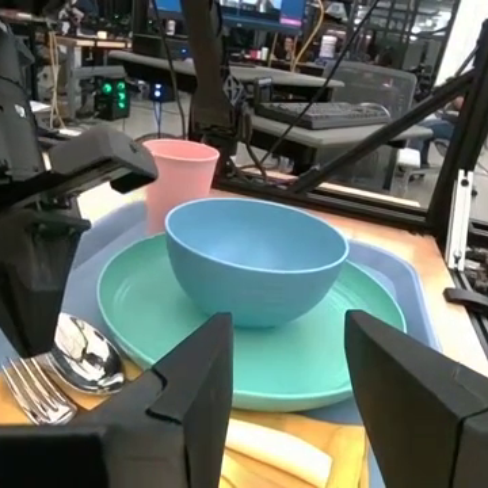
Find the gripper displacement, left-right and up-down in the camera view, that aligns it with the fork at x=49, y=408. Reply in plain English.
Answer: About 0.126 metres left and 0.121 metres down.
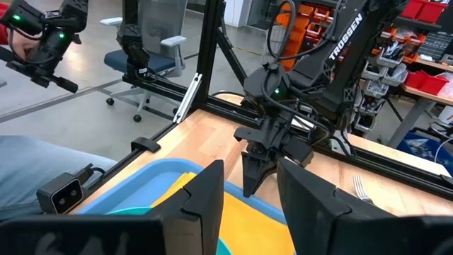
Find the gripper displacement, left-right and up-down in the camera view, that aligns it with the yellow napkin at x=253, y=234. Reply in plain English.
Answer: About 0.031 metres right and 0.231 metres down.
